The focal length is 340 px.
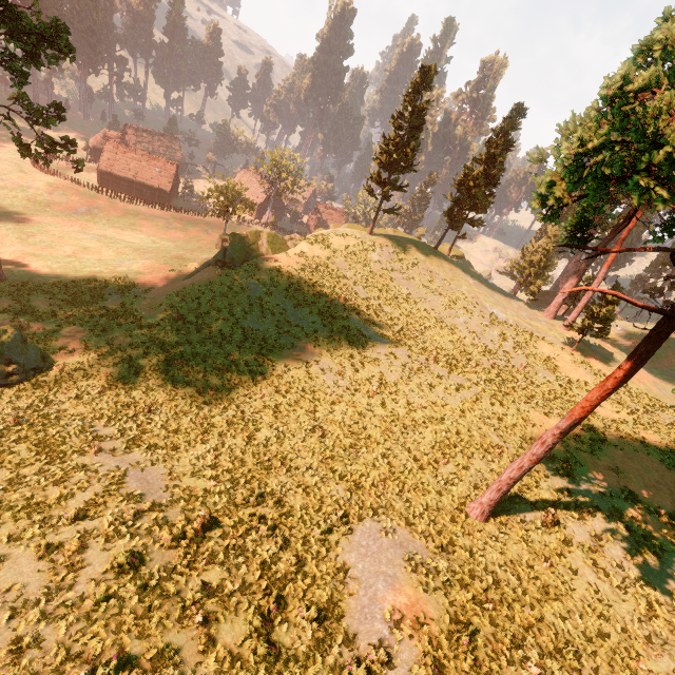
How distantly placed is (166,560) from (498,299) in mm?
41370

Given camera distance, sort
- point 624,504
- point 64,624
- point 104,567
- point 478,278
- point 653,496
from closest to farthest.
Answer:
1. point 64,624
2. point 104,567
3. point 624,504
4. point 653,496
5. point 478,278

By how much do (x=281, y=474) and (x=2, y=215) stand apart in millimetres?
50131

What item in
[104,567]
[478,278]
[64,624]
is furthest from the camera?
[478,278]

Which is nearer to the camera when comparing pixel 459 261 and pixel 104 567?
pixel 104 567

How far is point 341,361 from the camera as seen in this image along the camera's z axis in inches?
898

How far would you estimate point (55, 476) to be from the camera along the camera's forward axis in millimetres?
12578

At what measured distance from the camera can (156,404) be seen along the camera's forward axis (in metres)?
18.1

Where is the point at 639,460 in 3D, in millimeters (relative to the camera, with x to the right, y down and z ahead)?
(17151, 6974, 19156)

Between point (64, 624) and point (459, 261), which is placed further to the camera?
point (459, 261)

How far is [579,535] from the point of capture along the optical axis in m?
13.9

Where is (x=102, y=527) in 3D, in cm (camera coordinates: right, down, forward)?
(-737, 598, 1059)

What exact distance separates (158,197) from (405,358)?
66.2 meters

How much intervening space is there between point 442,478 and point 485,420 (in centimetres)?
509

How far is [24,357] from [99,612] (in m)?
16.6

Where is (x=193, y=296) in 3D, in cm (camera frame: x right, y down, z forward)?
(-1162, -328, 2723)

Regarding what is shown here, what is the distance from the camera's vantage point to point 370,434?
1769cm

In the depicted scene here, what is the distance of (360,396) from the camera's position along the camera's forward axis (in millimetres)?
20031

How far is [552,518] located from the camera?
45.3 feet

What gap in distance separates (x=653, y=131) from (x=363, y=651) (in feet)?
45.4

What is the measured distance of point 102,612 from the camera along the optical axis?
326 inches

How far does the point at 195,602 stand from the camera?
9.16m

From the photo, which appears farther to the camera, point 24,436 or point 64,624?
point 24,436
